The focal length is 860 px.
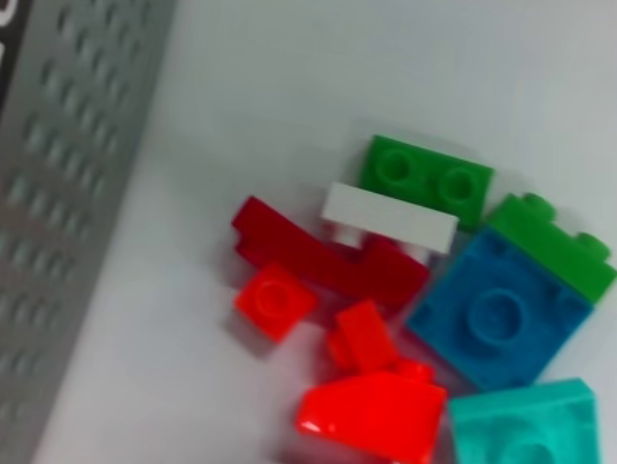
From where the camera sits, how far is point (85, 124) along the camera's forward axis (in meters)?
0.17

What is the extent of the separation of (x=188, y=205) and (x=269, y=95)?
1.45 inches

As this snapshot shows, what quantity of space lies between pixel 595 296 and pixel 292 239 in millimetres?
72

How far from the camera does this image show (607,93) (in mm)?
226

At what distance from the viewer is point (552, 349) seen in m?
0.21

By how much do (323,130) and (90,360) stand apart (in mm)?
85

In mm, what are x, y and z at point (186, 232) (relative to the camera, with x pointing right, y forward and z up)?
(-32, 224, 0)

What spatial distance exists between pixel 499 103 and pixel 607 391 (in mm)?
76

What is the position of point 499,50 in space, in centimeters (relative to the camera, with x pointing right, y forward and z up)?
(5.0, 22.9, 4.8)

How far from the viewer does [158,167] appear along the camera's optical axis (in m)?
0.23

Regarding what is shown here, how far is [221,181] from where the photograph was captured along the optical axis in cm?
22.6

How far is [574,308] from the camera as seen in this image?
0.689ft

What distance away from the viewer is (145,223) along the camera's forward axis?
0.23 meters

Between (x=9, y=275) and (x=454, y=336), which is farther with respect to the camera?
(x=454, y=336)

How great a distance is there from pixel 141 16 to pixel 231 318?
7.9 cm

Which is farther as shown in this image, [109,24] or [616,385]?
[616,385]

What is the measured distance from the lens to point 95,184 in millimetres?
188

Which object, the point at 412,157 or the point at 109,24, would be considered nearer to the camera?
the point at 109,24

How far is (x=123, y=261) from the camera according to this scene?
224 millimetres

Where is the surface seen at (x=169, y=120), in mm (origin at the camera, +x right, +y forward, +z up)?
(-37, 229, 30)

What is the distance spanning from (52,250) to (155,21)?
64mm
